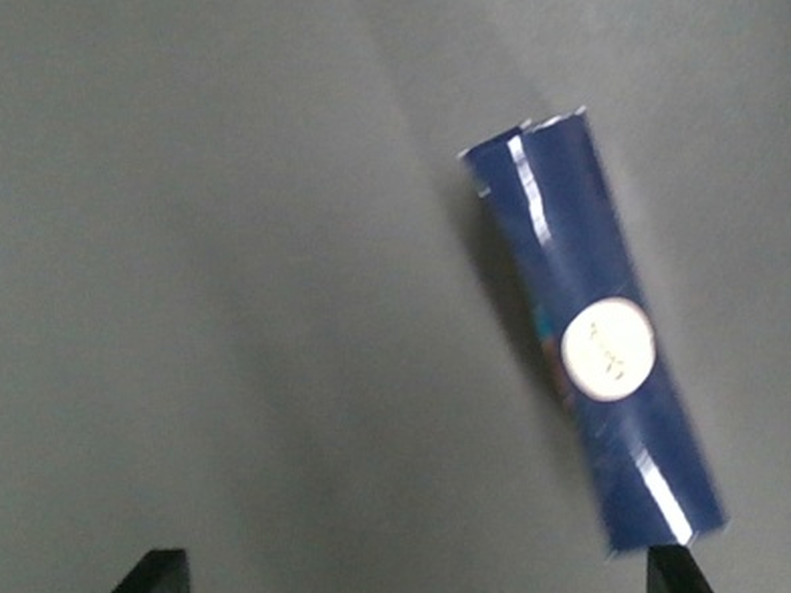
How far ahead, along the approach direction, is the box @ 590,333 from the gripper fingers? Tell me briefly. 0.102 meters in the pointing direction.
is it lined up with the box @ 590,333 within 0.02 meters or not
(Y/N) N
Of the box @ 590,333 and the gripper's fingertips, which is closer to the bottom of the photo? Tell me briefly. The gripper's fingertips are nearer the bottom of the photo than the box @ 590,333.
